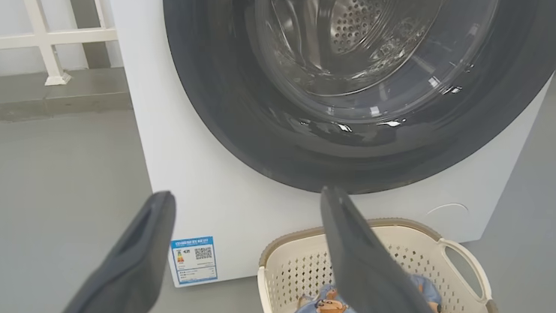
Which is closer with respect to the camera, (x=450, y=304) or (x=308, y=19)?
(x=308, y=19)

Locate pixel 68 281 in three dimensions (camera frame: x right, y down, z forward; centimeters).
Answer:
(-37.1, 22.3, 64.8)

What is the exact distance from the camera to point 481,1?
0.461m

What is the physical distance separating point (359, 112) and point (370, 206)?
0.538ft

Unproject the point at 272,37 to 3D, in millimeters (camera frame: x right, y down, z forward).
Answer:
(-7, -143, 442)

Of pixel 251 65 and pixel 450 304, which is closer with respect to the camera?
pixel 251 65

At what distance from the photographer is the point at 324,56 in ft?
1.623

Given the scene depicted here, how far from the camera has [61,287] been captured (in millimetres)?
639

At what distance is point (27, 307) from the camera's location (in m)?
0.607

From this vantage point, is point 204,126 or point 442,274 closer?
point 204,126

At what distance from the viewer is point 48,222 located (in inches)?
30.43

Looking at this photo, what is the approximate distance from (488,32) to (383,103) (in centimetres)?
15.3

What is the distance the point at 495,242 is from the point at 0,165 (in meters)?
1.184

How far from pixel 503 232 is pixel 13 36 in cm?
140.0

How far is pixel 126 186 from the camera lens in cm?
86.8

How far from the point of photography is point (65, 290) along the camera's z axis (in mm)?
635

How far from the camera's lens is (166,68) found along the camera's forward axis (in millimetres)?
407

